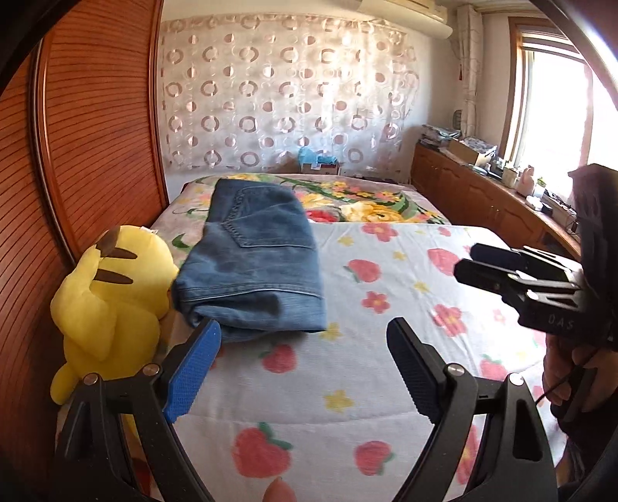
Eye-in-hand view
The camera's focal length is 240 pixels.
Q1. What depth does the camera see the bed at (386, 390) at? No need to be exact.
A1. Roughly 0.19 metres.

Q2. For this image, is the folded jeans at (255, 266) less than 0.2 metres away from the camera?
A2. No.

Q3. Quick one: depth of the point at (486, 315)? No need to be exact.
A3. Roughly 0.26 metres.

Q4. Is the point at (373, 75) nearer than 3 metres to the camera or not?
A4. Yes.

